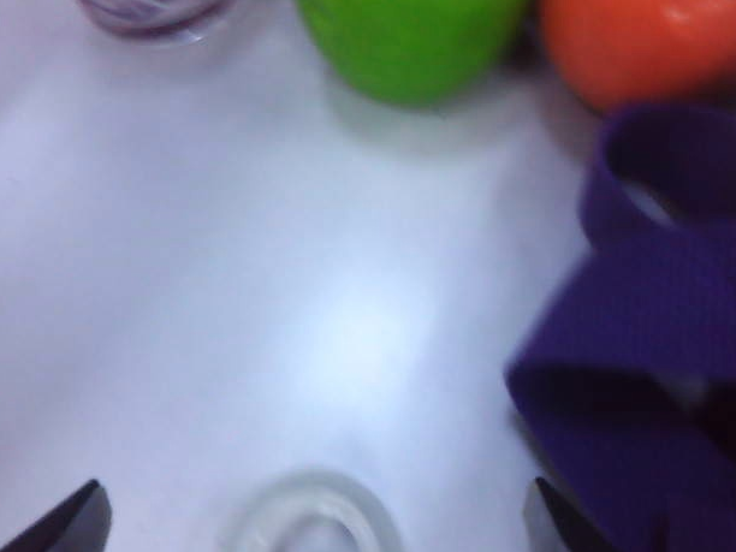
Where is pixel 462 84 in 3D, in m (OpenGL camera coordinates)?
(0.032, 0.065, -0.187)

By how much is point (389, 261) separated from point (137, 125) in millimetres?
117

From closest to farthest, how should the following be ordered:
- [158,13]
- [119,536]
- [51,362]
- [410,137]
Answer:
[119,536] < [51,362] < [410,137] < [158,13]

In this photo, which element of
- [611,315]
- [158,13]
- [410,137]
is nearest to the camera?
[611,315]

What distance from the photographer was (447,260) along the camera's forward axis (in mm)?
178

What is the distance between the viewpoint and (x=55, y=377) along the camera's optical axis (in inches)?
6.90

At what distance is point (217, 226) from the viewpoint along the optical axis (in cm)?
19.3

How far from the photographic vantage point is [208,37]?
9.17 inches

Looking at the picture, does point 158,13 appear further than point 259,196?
Yes

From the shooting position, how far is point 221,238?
7.50 inches

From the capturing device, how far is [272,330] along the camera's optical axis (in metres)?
0.174

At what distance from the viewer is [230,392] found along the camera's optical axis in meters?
0.167

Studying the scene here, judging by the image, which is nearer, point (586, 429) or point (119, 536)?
point (586, 429)

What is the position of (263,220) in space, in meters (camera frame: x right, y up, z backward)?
(-0.037, 0.019, -0.192)

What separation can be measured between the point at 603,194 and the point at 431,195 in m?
0.056

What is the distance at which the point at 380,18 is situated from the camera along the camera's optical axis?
160 millimetres

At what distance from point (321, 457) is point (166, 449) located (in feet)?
0.152

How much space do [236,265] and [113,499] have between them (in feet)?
0.257

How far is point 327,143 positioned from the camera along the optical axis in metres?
0.203

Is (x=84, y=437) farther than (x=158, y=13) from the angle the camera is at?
No

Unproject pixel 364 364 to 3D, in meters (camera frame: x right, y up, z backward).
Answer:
(-0.001, -0.027, -0.167)

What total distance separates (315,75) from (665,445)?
0.175 m

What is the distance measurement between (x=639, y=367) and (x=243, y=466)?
10.8 cm
